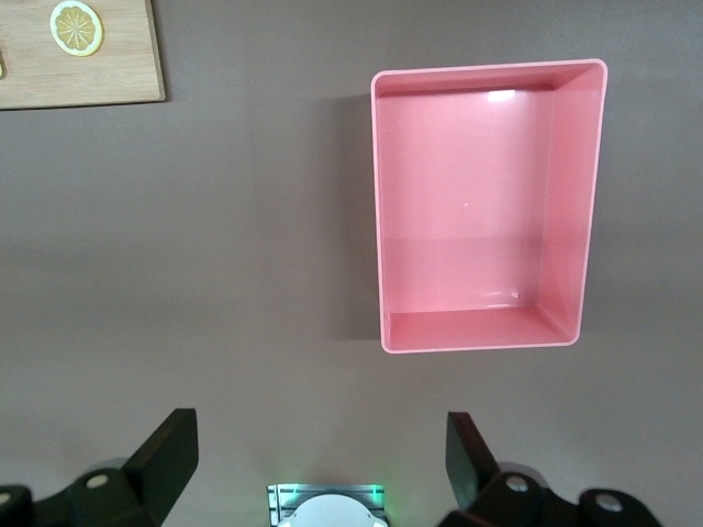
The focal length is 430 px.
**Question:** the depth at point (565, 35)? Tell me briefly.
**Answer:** The depth of point (565, 35) is 50.8 cm.

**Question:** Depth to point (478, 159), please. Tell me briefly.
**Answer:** The camera is separated from point (478, 159) by 54.9 cm.

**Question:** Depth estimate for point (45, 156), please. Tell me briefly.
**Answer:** From where the picture was taken, point (45, 156) is about 55.5 cm away.

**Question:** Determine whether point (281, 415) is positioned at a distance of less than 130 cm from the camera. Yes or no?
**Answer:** Yes.

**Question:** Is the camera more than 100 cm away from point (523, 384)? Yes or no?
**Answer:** No.

